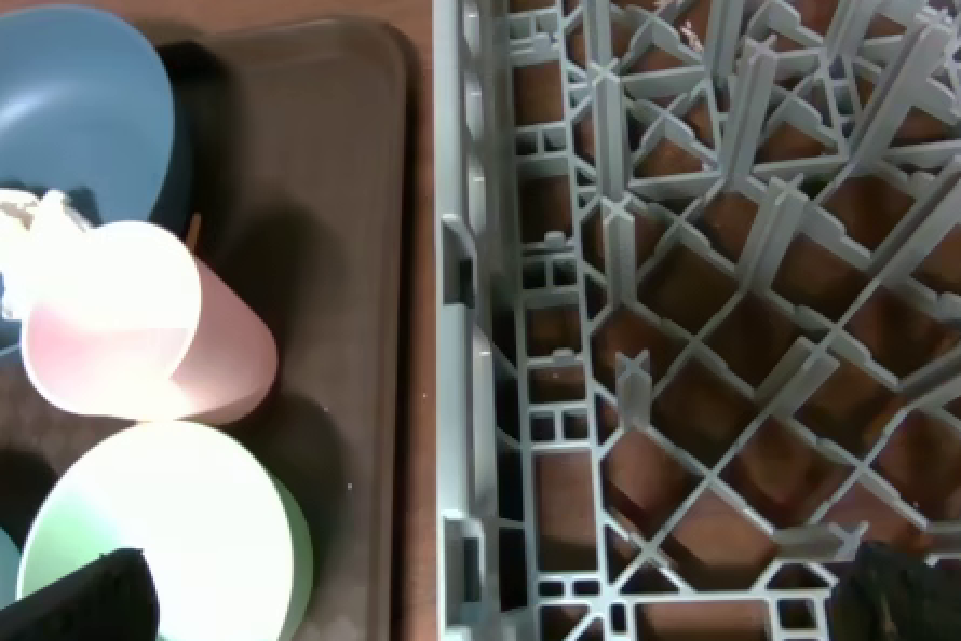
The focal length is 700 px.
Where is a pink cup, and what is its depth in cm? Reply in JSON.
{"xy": [150, 350], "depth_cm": 29.6}
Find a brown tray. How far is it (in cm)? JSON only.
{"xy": [292, 91], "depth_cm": 38.2}
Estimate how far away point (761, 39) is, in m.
0.32
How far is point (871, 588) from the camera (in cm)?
8.9
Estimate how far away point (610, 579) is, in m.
0.27
